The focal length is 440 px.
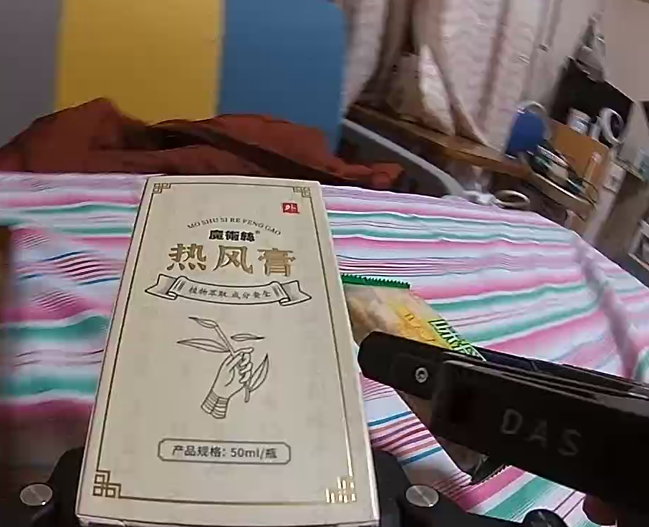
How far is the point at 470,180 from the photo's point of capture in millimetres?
1305

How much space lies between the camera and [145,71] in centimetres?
85.4

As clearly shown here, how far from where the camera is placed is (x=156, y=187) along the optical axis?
0.110 m

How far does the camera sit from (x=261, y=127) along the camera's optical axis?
678 millimetres

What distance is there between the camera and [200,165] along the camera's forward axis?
1.921 ft

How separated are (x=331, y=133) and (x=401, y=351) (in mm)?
1085

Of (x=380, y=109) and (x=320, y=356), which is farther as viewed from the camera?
(x=380, y=109)

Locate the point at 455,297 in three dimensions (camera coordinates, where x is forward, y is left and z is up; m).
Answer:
(0.409, -0.127, -0.030)

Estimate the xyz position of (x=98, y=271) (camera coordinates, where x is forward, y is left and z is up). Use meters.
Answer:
(0.271, 0.152, -0.004)

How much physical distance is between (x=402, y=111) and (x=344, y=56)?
0.349m

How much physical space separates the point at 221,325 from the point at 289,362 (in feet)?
0.050

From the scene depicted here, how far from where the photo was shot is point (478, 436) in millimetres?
104

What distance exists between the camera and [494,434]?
3.97 inches

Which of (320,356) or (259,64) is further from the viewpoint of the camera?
(259,64)

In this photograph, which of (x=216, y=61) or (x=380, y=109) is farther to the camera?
(x=380, y=109)

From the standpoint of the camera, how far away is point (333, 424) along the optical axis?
0.244 ft

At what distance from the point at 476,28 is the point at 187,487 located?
1753mm
